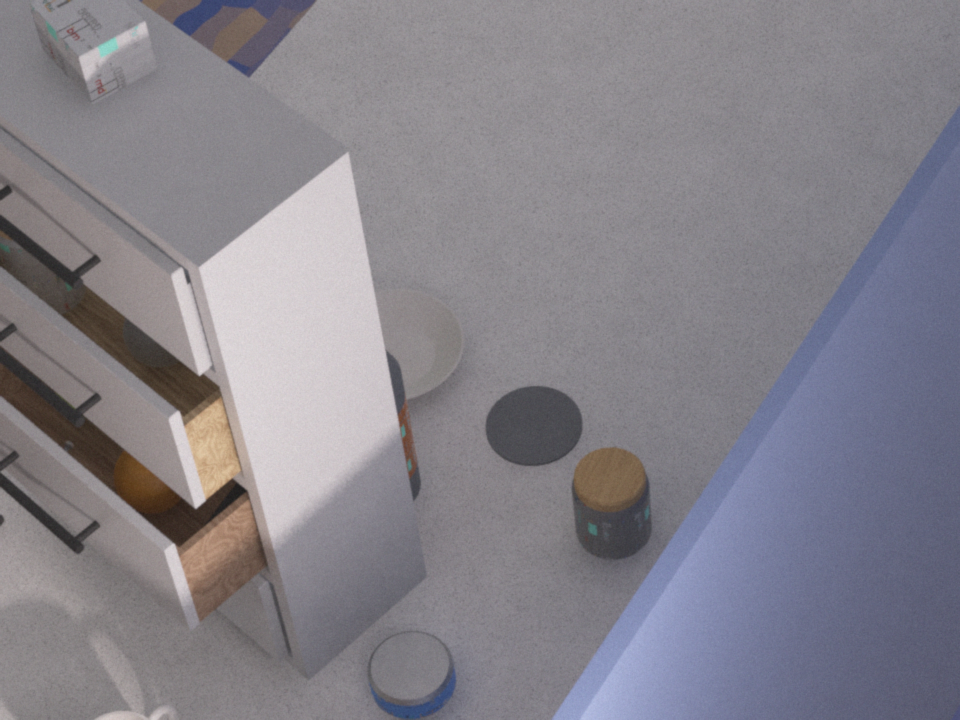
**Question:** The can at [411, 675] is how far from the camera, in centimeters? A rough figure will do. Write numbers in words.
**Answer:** two hundred fifty-three centimetres

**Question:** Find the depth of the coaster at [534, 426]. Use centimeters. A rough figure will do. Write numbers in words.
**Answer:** two hundred seventy-four centimetres

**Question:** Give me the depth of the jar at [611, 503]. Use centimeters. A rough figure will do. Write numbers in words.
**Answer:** two hundred fifty-five centimetres

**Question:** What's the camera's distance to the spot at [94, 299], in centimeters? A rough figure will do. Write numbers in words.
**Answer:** two hundred forty-seven centimetres

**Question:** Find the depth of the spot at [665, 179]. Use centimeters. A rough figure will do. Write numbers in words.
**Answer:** two hundred ninety-four centimetres

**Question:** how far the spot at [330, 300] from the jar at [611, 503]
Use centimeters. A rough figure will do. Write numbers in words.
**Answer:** forty-five centimetres

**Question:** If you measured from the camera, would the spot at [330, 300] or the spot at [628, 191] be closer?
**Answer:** the spot at [330, 300]

